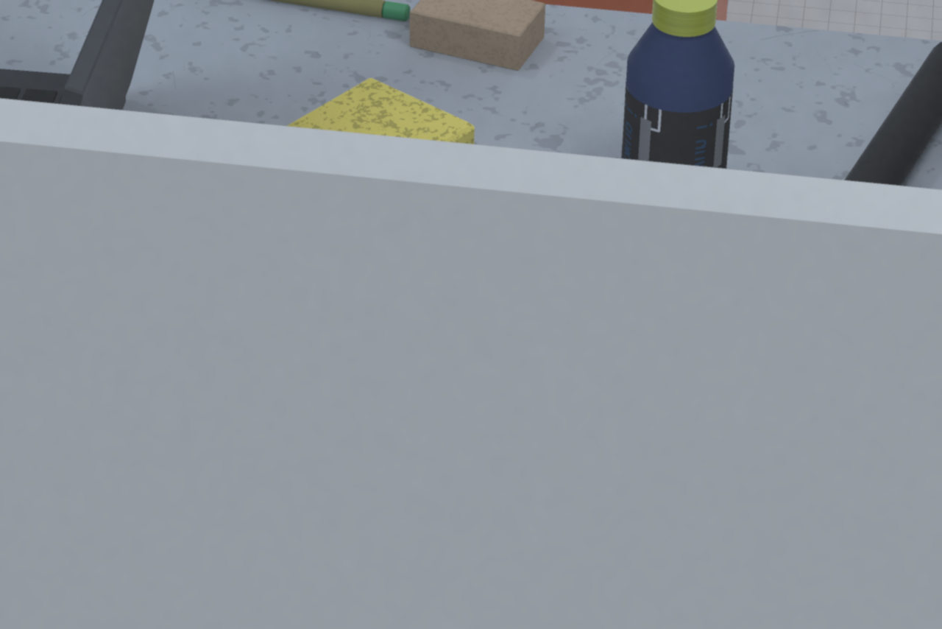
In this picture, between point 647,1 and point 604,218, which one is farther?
point 647,1

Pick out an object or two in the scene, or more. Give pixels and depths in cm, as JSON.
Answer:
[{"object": "box", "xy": [479, 29], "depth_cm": 163.1}]

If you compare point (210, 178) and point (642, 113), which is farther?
point (642, 113)

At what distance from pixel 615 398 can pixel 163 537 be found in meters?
0.14

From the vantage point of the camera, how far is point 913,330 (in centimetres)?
77.7

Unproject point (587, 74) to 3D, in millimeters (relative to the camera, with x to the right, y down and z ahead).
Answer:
(61, -125, 1635)

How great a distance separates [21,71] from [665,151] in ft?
1.13

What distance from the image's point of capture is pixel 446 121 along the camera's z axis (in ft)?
5.06

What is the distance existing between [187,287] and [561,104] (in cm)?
82.3

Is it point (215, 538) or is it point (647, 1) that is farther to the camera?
point (647, 1)

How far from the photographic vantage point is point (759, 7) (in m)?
3.21

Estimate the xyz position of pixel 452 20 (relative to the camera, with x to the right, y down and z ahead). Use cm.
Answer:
(-1.0, -15.3, 163.5)

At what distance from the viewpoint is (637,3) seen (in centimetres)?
278.8

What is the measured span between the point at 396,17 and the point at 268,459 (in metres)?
0.86

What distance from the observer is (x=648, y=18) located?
5.530ft

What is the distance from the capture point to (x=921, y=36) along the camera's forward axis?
10.407ft

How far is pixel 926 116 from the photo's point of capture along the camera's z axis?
1.56m

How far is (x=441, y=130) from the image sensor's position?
1.54 metres
